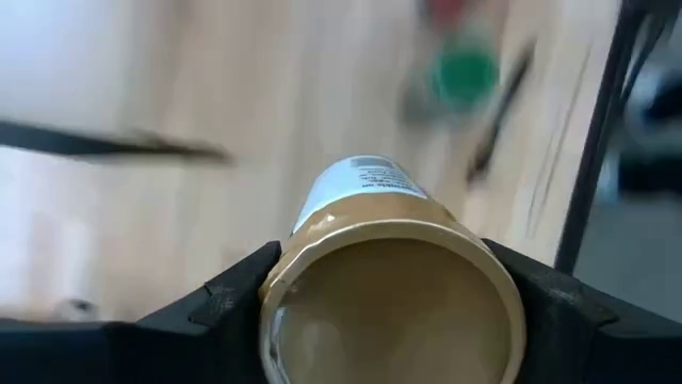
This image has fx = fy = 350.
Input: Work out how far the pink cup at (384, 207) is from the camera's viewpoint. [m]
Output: Not in the image.
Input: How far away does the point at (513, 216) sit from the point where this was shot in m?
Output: 0.328 m.
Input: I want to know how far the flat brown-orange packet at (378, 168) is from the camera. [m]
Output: No flat brown-orange packet visible.
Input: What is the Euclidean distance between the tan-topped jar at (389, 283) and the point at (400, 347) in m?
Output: 0.018 m.
